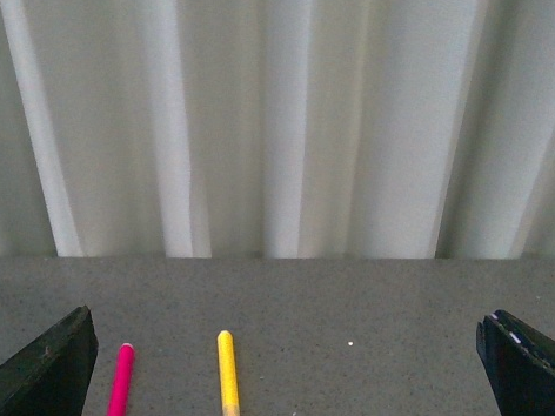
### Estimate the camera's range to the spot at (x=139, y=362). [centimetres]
46.9 cm.

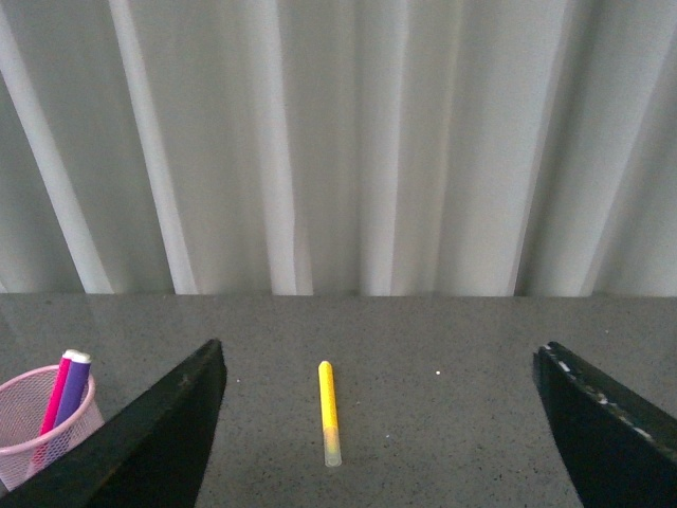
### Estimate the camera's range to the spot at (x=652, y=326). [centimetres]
57.4 cm.

